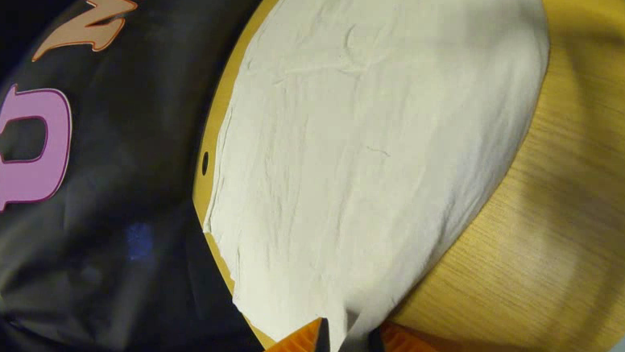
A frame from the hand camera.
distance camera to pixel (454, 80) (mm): 96
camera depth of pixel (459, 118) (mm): 93
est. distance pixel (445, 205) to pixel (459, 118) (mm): 42
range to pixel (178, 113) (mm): 565
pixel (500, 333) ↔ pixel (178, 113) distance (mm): 697
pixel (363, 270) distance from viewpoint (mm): 127
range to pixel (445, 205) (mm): 95
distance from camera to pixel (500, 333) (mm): 65
